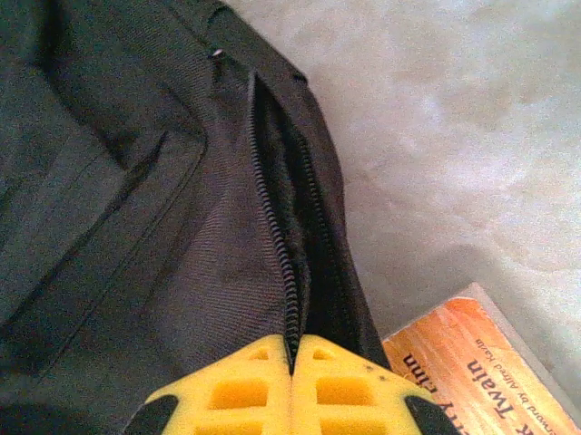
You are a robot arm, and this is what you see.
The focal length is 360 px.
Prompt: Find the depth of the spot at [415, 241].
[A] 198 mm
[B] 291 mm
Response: [A] 198 mm

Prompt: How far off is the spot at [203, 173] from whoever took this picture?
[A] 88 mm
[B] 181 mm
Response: [B] 181 mm

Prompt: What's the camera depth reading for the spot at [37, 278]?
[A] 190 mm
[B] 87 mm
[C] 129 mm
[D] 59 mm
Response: [A] 190 mm

